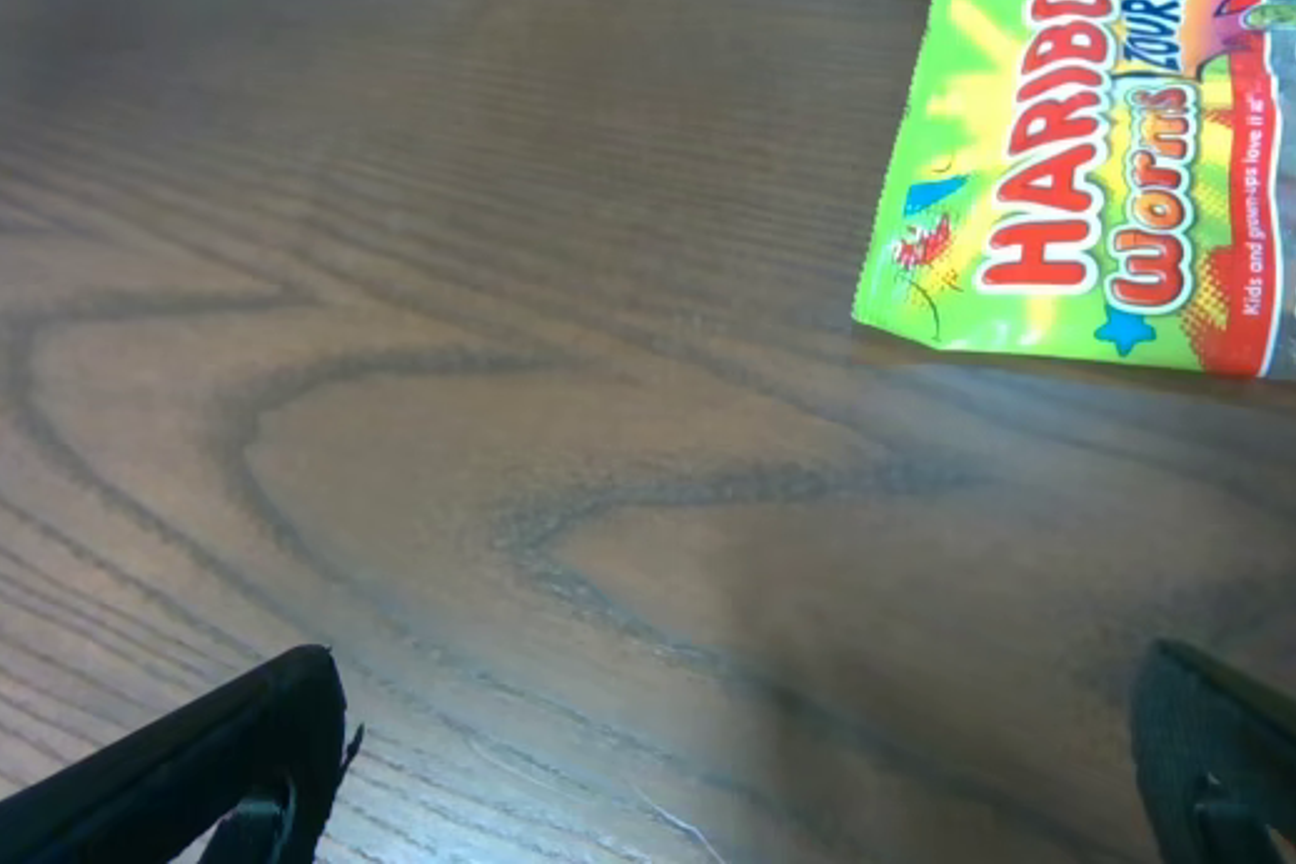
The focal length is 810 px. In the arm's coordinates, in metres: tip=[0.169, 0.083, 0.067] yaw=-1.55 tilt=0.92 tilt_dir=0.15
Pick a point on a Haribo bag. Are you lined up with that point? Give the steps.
Haribo bag: pixel (1212, 168)
Where the gripper would land, going straight down: (790, 762)
Offset right in the picture ≈ 0.105 m
Offset up in the picture ≈ 0.124 m
Picture right, in the arm's axes = (cos(yaw), sin(yaw)) = (cos(-1.55), sin(-1.55)) = (0.021, -1.000)
Picture up, in the arm's axes = (-sin(yaw), cos(yaw)) = (1.000, 0.021)
Move = offset right × picture right + offset up × picture up = 0.105 × (0.021, -1.000) + 0.124 × (1.000, 0.021) = (0.126, -0.102) m
New position = tip + move = (0.169, 0.083) + (0.126, -0.102) = (0.295, -0.019) m
Length of the move = √(0.126² + (-0.102)²) = 0.162 m
Lined up (within 0.02 m)? 0.162 ≥ 0.02, so no
